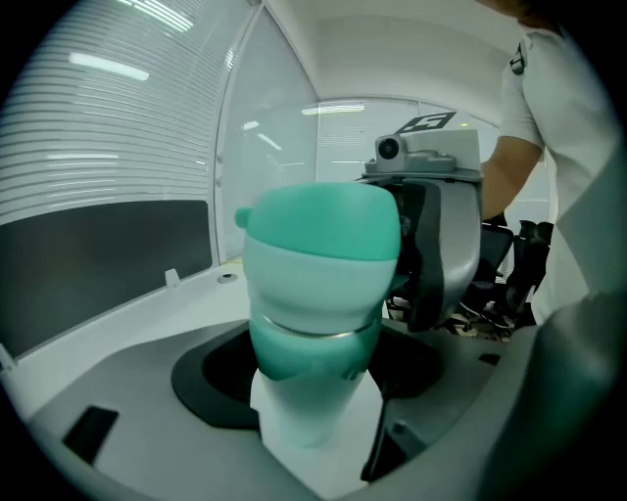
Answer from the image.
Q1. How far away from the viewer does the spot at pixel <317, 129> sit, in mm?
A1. It's 1411 millimeters away.

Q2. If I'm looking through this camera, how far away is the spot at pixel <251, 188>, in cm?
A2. The camera is 66.8 centimeters from the spot at pixel <251, 188>.

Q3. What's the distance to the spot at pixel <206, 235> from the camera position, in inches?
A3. Roughly 17.5 inches from the viewpoint.

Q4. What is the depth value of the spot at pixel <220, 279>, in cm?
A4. Close to 43.0 centimeters.

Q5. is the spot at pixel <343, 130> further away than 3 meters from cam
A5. no

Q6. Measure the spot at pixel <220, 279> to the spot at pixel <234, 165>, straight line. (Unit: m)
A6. Just about 0.471 meters.

